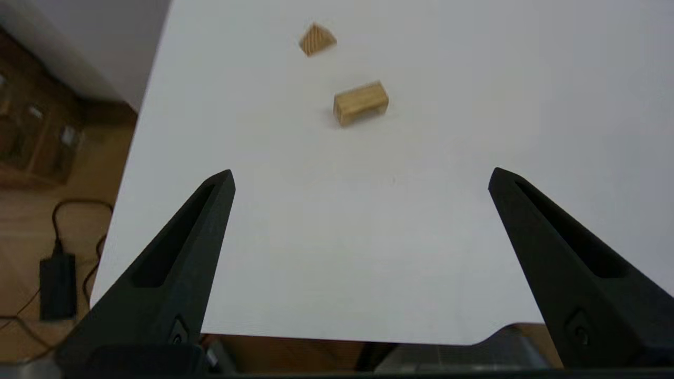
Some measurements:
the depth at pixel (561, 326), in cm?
Depth: 8.4 centimetres.
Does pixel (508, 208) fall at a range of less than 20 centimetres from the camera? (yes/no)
Yes.
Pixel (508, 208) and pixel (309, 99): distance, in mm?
~354 millimetres
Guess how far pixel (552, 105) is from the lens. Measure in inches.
Pixel (552, 105) sits about 17.8 inches away.
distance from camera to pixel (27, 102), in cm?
About 92.9 centimetres.
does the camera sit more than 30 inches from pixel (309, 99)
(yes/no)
No.
